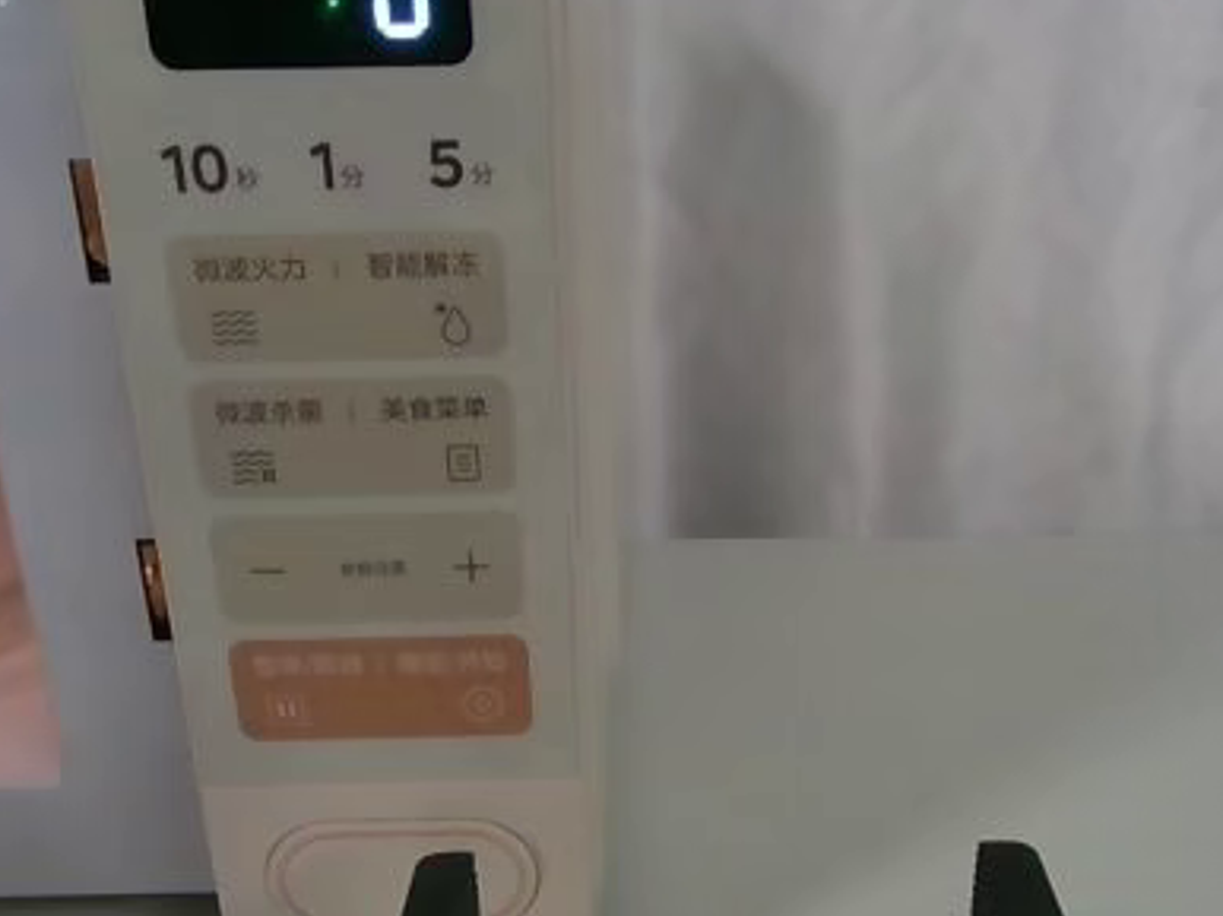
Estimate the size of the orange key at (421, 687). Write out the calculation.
Actual size ≈ 5.9 cm
Edges: (233, 692), (531, 685)
Size in the image = √((531 − 233)² + (692 − 685)²) = 298 px
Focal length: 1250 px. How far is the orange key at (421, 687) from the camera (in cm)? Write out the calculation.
Distance from the camera = focal length × actual size ÷ size in the image = 1250 × 5.9 ÷ 298 = 24.7 cm
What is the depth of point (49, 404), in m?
0.226
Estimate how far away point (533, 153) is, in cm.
21.2
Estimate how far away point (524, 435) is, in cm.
23.1
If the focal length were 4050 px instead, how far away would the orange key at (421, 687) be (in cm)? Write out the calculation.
Distance from the camera = focal length × actual size ÷ size in the image = 4050 × 5.9 ÷ 298 = 80.2 cm
